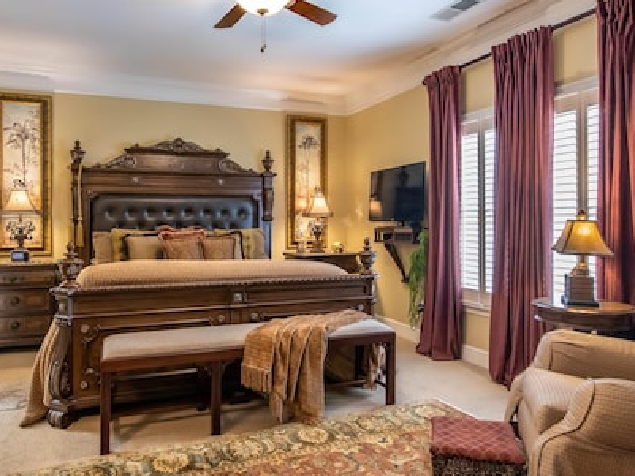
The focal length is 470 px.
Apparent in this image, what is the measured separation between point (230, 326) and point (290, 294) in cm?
56

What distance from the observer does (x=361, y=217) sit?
20.6 ft

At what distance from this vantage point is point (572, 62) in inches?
139

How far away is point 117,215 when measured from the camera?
5300 mm

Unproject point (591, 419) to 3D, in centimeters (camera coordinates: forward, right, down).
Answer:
(189, 102, 68)

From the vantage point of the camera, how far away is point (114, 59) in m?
4.79

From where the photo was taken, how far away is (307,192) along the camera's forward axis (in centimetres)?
641

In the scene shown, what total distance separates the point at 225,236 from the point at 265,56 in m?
2.00

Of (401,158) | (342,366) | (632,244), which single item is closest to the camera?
(632,244)

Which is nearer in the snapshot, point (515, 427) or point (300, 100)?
point (515, 427)

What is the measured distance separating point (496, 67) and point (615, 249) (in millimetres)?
1784

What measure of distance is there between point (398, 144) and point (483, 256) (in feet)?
5.65

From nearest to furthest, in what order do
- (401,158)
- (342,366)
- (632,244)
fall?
(632,244) < (342,366) < (401,158)

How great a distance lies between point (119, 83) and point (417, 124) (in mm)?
3438

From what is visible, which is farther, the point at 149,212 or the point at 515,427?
the point at 149,212

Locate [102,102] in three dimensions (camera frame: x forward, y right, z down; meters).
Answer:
(5.30, -2.52, -1.59)

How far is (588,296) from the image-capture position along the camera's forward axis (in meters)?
3.02

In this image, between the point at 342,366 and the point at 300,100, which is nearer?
the point at 342,366

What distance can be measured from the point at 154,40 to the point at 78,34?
669 mm

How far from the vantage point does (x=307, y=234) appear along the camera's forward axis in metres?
6.38

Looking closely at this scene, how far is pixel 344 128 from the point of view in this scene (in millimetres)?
6594

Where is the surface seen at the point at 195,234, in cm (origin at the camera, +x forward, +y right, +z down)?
(494, -130, -4)

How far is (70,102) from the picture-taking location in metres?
5.15
